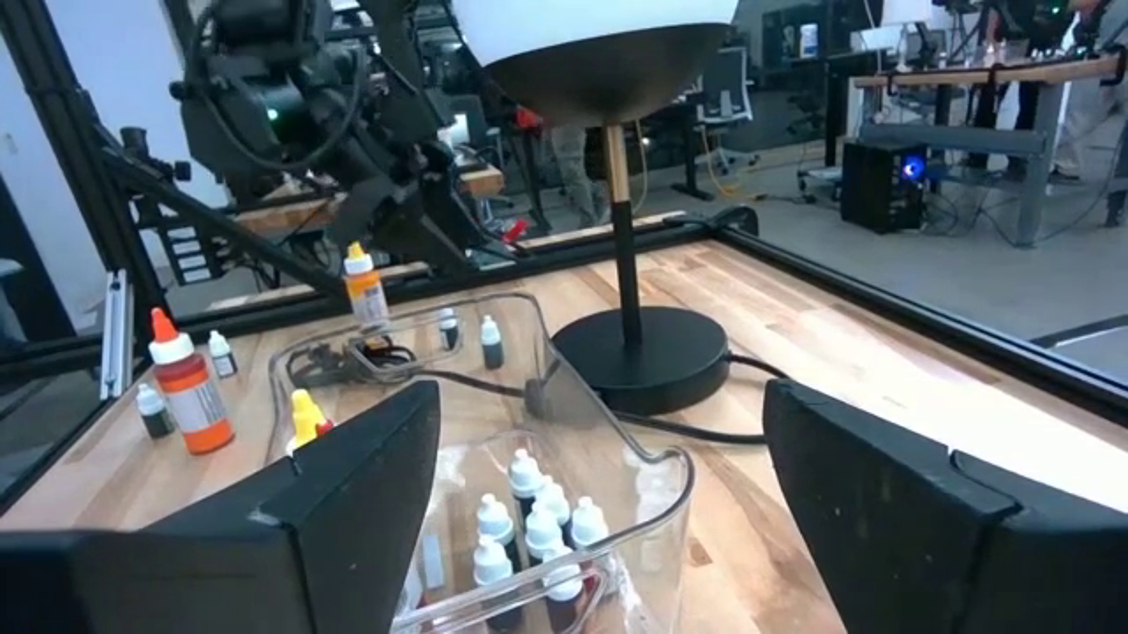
- If the photo were rotated 180 degrees, would the orange bottle at x=185, y=381 be to the right or left of the yellow bottle at x=362, y=279?
- Right
- If the photo were cut along a vertical line running between the yellow bottle at x=362, y=279 and the orange bottle at x=185, y=381, which piece would hold the orange bottle at x=185, y=381, the right or left one?
- Left
